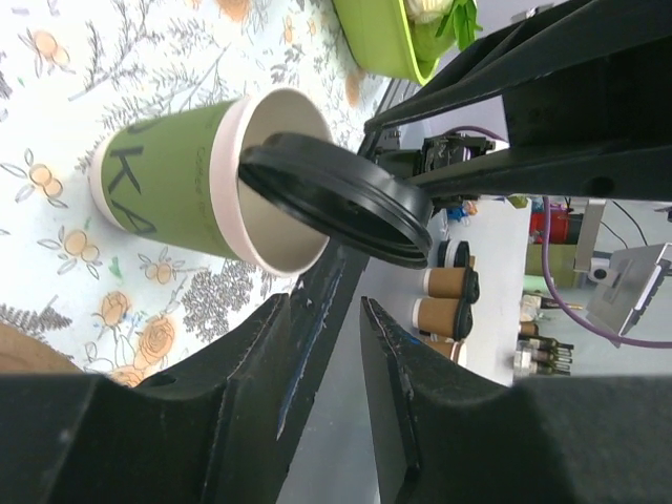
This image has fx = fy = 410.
### What is the direct line distance between point 383,194 and point 528,274, in inches? Round it.
That's roughly 112 inches.

### What is the direct line distance between point 55,313 and point 376,65, in inches? Round it.
That's roughly 16 inches.

### What is the direct line distance between point 592,286 and point 251,293, in inches? Round it.
That's roughly 111 inches.

### Looking at this photo, what's the depth of point 251,293, in inches? Round it.
Maybe 14 inches.

